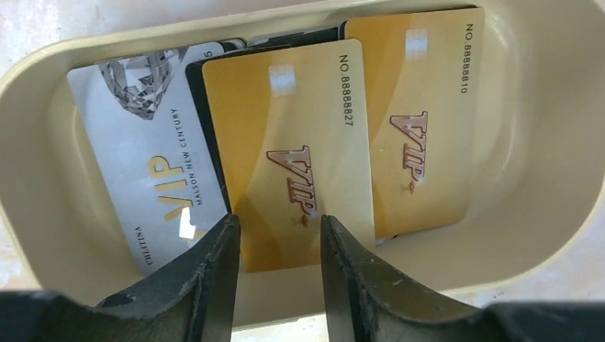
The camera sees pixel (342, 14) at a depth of 12.9 cm.
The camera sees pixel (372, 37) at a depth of 13.2 cm.
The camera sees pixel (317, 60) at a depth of 13.0 cm.
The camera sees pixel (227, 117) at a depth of 13.4 cm.
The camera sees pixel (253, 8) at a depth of 13.9 cm.
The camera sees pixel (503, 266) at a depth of 14.6 cm.
